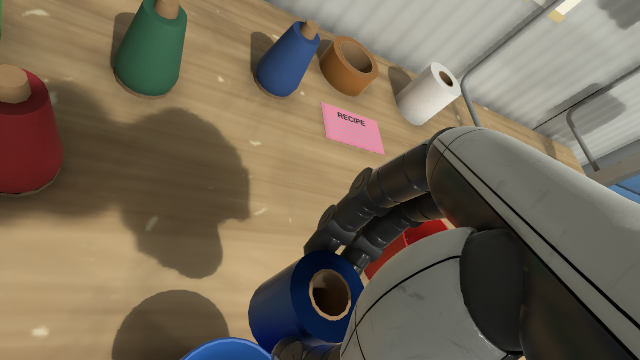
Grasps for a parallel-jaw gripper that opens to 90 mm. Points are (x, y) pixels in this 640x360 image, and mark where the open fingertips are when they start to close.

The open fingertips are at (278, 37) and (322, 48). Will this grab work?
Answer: Yes

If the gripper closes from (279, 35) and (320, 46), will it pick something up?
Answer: Yes

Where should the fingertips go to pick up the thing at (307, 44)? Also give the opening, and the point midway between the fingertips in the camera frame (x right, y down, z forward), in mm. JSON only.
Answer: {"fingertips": [[279, 28], [319, 60]], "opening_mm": 70, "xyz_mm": [-28, -189, 516]}

